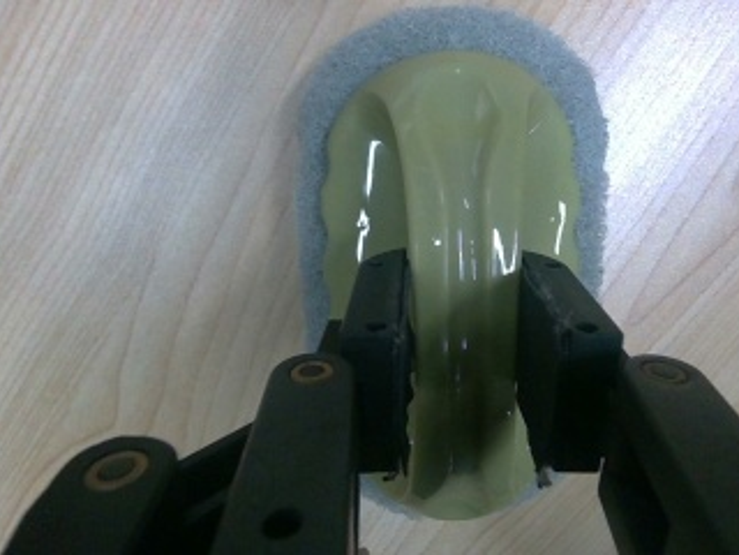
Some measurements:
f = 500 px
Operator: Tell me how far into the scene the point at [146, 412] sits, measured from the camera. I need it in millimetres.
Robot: Close to 171 mm.
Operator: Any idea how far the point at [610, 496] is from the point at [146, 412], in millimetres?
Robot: 148 mm
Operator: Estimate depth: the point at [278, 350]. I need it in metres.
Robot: Approximately 0.163 m.
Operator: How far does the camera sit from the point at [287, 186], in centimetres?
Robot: 15.1 cm from the camera.
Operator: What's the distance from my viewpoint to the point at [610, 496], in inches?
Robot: 2.8 in.
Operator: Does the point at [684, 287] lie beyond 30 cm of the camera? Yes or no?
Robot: no
